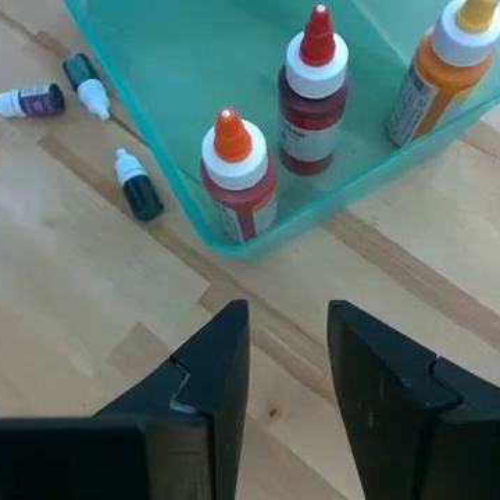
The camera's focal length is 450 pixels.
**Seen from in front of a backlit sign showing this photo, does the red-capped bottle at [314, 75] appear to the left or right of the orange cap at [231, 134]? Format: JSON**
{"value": "right"}

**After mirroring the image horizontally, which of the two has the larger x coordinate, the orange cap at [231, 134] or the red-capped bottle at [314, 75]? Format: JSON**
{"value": "the orange cap"}

